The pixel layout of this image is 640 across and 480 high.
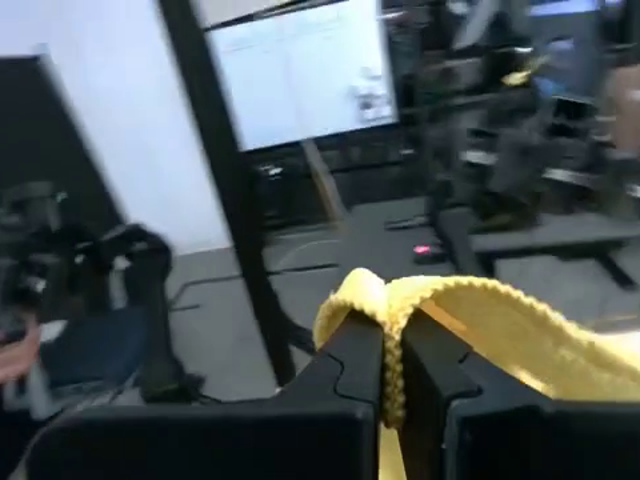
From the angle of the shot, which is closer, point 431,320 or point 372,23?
point 431,320

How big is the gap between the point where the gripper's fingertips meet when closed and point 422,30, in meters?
3.552

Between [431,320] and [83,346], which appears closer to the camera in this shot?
[431,320]

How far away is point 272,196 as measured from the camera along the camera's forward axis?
3496 millimetres

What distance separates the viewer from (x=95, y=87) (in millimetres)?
2811

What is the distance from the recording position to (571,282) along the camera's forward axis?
245.2cm

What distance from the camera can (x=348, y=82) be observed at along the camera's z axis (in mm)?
3333

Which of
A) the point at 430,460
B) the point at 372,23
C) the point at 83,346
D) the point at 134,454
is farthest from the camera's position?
the point at 372,23

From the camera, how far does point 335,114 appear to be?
11.230 feet

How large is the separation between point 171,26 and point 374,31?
3010 millimetres

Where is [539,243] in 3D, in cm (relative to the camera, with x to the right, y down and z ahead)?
(53.8, 0.8, 102.7)

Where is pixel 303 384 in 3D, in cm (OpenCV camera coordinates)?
(-0.2, 2.1, 6.4)

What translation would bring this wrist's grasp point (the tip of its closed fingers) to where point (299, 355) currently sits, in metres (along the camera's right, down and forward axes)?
(-0.051, 0.181, 0.643)

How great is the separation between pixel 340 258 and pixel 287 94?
231.2cm

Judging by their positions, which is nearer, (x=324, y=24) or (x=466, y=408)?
(x=466, y=408)

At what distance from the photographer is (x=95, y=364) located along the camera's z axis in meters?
1.884

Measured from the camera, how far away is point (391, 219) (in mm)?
1602

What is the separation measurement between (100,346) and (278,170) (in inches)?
77.94

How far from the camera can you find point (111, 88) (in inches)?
111.32

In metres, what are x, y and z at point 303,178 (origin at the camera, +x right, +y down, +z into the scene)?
(-0.125, -0.493, 3.466)

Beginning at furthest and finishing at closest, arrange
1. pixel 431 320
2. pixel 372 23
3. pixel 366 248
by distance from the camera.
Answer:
pixel 372 23
pixel 366 248
pixel 431 320

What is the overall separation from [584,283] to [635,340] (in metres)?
1.820

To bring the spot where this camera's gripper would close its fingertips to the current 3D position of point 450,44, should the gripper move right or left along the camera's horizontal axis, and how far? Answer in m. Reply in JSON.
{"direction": "right", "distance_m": 0.970}

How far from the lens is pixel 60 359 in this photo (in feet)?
6.419

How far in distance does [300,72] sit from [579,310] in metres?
2.510

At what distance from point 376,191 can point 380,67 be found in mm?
945

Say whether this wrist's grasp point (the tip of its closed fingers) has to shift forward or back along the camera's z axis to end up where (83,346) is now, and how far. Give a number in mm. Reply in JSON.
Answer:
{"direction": "forward", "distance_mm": 1919}
